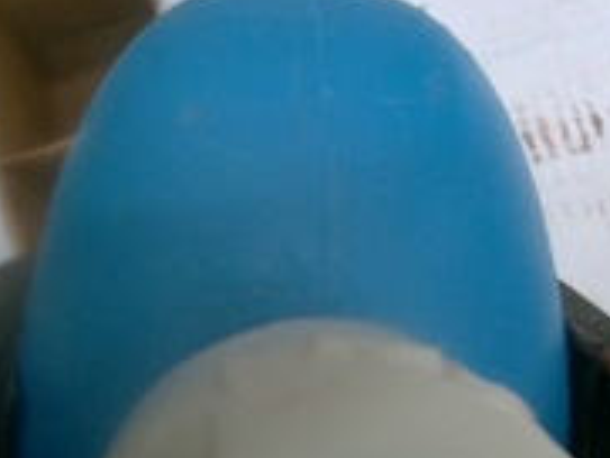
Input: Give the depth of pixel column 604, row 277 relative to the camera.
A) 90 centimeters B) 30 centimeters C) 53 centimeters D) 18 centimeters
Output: C
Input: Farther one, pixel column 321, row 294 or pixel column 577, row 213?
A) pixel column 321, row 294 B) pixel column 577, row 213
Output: B
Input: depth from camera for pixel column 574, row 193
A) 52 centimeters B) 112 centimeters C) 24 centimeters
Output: A
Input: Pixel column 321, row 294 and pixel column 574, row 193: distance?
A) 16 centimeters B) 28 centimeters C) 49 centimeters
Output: C
